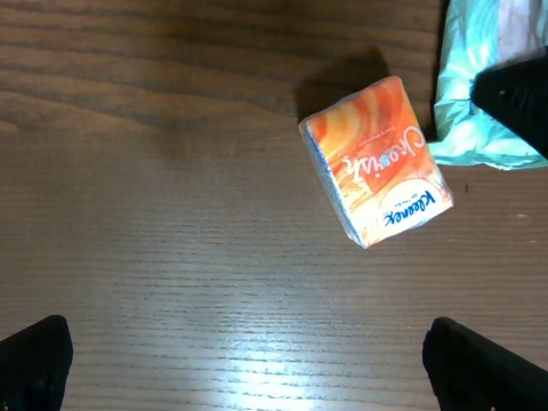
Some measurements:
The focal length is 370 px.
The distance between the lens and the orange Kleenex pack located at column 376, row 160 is 18 centimeters.
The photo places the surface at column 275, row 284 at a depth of 22 centimeters.
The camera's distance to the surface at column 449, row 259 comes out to 23 centimeters.
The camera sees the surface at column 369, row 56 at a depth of 21 centimeters.
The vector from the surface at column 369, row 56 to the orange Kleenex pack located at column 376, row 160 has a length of 6 centimeters.
